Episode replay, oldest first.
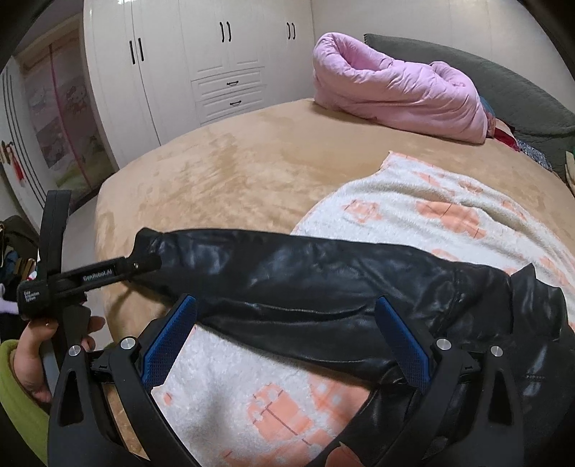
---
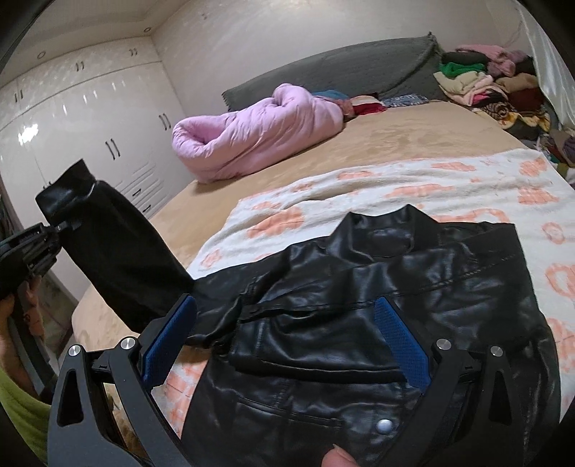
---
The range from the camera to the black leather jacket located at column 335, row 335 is 23.5 cm.
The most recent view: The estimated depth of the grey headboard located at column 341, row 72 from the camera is 144.4 cm.
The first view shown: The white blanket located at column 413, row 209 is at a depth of 33.5 cm.
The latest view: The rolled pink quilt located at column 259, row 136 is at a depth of 89.8 cm.
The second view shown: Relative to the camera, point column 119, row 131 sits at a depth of 153.6 cm.
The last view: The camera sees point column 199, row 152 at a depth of 89.1 cm.
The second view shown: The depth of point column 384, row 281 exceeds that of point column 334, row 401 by 8.0 cm.
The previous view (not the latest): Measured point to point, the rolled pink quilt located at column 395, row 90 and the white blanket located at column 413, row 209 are 57.3 cm apart.
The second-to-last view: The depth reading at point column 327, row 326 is 19.1 cm.
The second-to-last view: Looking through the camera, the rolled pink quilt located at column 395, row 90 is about 59.5 cm away.
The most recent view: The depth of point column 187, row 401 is 21.8 cm.
